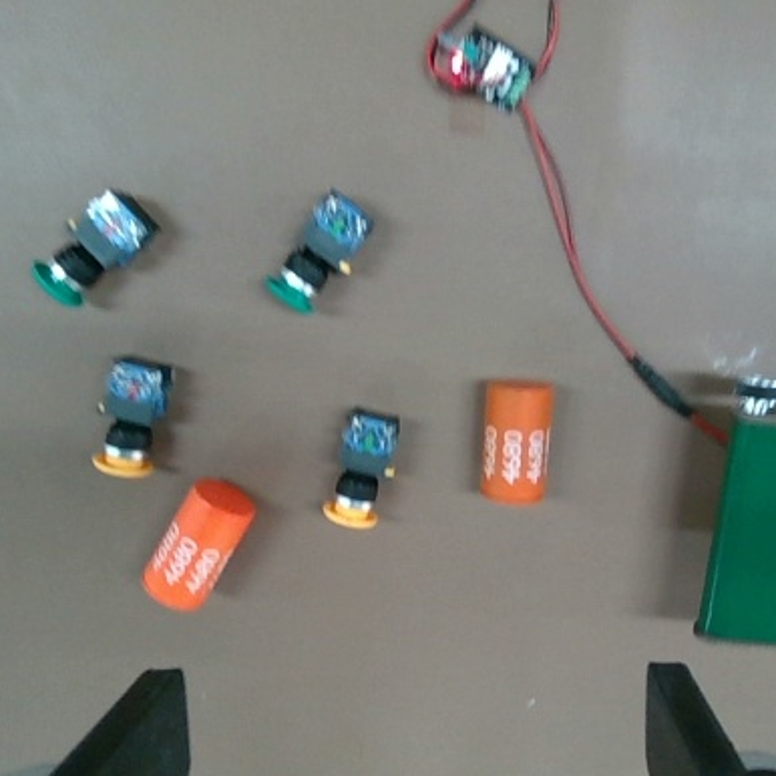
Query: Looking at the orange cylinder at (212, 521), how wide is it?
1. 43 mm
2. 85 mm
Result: 1. 43 mm
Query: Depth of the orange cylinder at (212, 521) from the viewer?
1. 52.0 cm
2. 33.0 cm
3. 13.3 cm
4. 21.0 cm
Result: 1. 52.0 cm
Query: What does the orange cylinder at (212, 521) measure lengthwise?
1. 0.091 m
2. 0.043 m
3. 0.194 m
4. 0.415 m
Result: 1. 0.091 m
